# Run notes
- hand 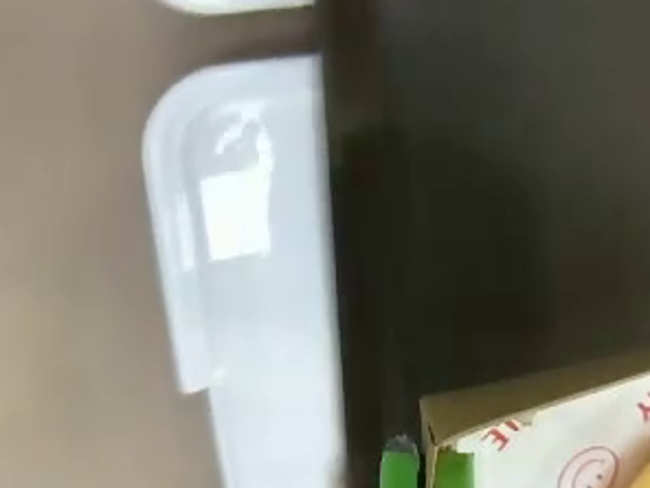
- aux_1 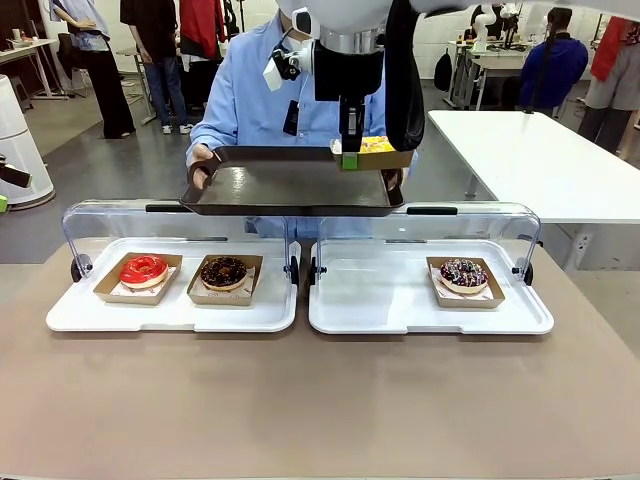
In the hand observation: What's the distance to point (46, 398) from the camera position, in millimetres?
475

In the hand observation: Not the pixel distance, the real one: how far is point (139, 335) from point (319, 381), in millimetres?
113

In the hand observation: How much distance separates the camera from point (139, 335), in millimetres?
467

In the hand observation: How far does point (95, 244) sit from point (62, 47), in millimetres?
114

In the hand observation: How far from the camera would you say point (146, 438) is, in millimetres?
489

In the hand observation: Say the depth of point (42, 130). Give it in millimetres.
426

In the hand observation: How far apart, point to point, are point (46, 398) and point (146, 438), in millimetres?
68

